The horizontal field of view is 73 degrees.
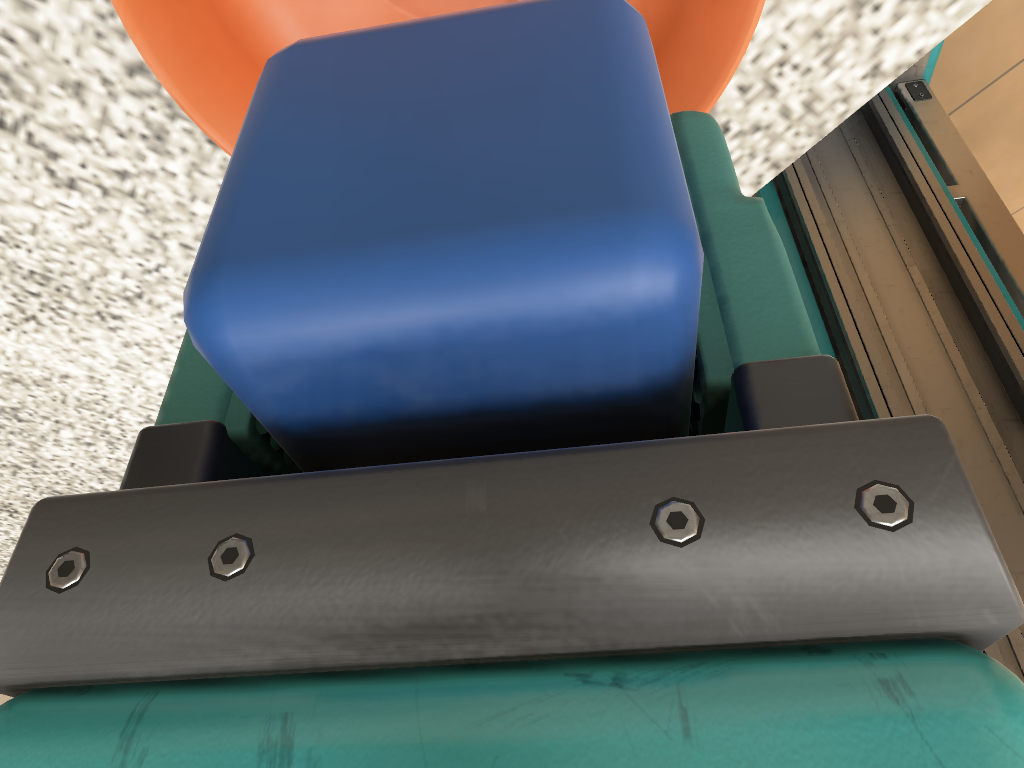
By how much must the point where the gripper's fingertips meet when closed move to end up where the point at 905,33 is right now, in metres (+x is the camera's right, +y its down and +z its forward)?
(0.129, -0.084, 0.095)

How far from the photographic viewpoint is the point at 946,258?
30.82 inches

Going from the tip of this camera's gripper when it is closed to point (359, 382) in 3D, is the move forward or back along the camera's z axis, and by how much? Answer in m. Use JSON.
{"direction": "back", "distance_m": 0.055}

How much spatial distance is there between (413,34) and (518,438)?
0.174 ft

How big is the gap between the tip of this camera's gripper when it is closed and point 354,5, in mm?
120

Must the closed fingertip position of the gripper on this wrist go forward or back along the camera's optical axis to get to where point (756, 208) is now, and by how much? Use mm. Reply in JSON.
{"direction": "back", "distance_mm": 35}

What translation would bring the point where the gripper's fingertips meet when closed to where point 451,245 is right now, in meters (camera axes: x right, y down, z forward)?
(-0.003, 0.016, -0.063)

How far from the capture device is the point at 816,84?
0.237m

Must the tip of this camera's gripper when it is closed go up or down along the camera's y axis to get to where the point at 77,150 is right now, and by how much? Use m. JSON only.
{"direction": "up", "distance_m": 0.057}

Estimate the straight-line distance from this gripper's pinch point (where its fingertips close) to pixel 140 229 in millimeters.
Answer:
220

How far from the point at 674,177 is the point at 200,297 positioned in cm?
4.9

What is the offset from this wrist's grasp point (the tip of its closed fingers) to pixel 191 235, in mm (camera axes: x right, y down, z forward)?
(-130, -33, 160)

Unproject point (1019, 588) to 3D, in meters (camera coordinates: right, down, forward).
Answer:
(0.435, 0.175, 0.596)

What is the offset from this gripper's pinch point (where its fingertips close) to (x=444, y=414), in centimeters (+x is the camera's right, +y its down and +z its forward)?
(-0.5, 3.2, -5.0)

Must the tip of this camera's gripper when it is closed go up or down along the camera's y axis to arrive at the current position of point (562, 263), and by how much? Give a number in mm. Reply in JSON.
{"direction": "down", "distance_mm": 18}

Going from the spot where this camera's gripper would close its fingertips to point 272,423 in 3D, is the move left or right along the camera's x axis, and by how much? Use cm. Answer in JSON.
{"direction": "left", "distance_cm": 2.5}

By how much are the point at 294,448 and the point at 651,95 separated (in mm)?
59

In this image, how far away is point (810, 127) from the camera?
9.88 inches

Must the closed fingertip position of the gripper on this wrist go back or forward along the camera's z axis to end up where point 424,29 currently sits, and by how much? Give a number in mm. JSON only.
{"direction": "back", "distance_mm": 40}

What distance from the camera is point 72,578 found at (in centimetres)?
7.0
